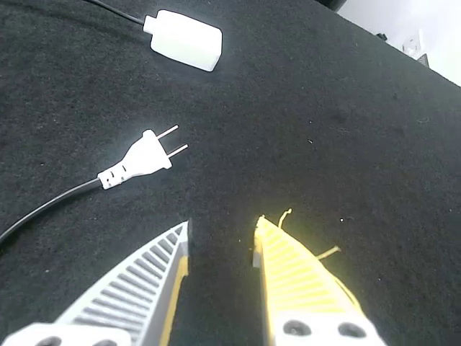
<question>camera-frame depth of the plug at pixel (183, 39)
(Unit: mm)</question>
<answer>roughly 234 millimetres</answer>
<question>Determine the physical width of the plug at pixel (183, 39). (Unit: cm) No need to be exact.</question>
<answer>roughly 3 centimetres</answer>
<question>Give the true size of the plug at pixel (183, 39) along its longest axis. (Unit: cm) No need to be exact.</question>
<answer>roughly 6 centimetres</answer>
